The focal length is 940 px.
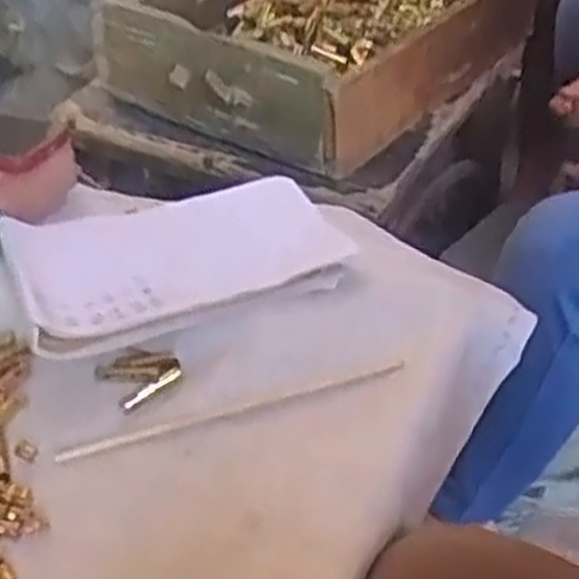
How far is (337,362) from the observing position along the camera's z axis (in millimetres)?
527

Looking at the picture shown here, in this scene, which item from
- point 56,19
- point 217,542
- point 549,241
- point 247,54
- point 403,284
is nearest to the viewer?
point 217,542

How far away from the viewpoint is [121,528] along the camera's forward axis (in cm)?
46.0

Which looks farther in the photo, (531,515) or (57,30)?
(57,30)

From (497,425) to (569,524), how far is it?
1.099 ft

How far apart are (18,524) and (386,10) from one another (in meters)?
0.902

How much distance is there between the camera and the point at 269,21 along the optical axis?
1.164 metres

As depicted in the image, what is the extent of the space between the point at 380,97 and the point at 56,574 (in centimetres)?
66.0

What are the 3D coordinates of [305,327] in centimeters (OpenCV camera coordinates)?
(1.0, 2.2, 54.1)

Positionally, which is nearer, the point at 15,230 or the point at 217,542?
the point at 217,542

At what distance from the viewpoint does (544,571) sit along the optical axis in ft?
1.300

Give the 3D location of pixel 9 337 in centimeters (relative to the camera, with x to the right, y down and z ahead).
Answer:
(-17.7, 3.0, 59.4)

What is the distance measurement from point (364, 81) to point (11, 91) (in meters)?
0.639

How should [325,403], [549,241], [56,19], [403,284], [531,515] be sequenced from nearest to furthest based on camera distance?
1. [325,403]
2. [403,284]
3. [549,241]
4. [531,515]
5. [56,19]

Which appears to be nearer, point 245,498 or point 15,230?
point 245,498

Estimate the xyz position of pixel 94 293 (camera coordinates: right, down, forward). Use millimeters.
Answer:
(-117, 3, 565)

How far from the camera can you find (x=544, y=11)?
1.152 metres

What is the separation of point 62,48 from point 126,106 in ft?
1.553

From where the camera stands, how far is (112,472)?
1.617ft

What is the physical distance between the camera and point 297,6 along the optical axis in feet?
3.814

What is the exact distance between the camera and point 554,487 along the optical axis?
1100 millimetres

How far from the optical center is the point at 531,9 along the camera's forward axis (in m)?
1.144

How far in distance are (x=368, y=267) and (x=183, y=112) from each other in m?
0.536
